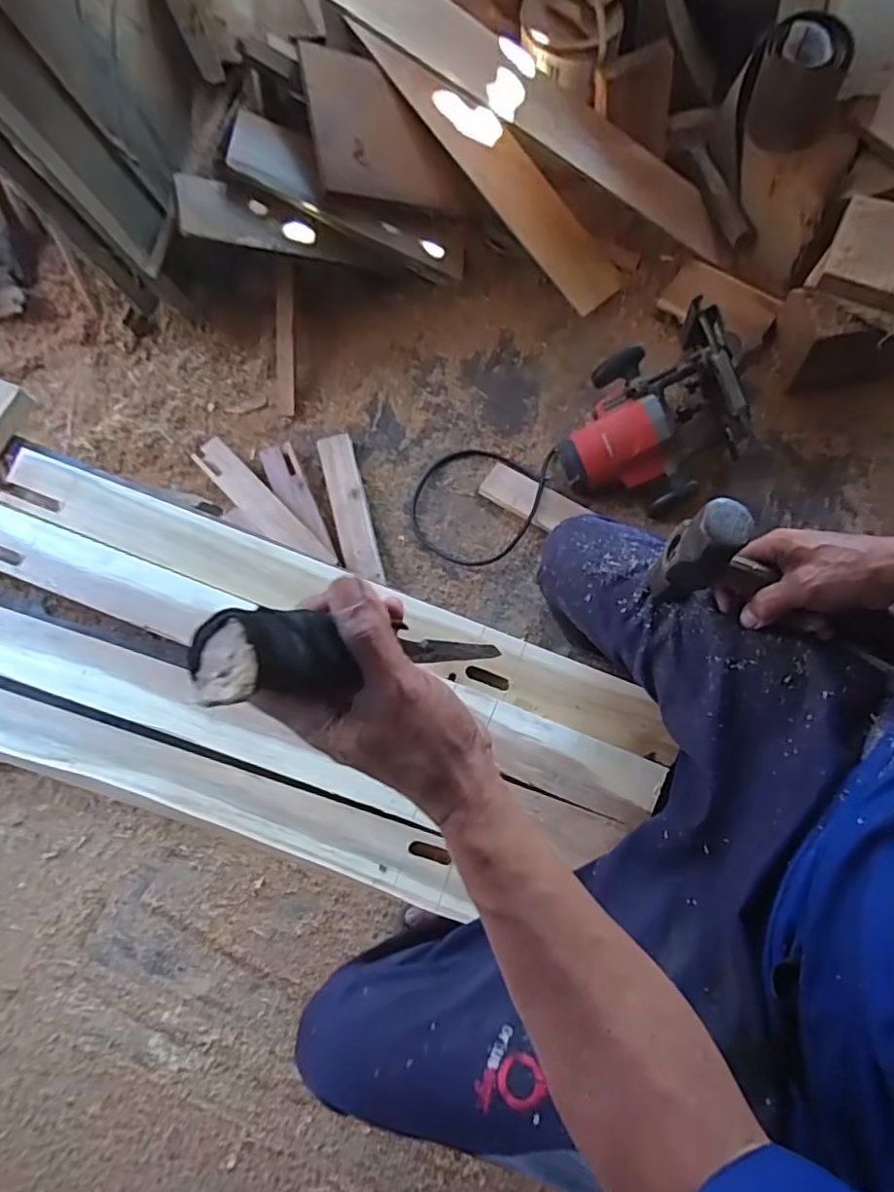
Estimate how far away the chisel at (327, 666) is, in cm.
35.7
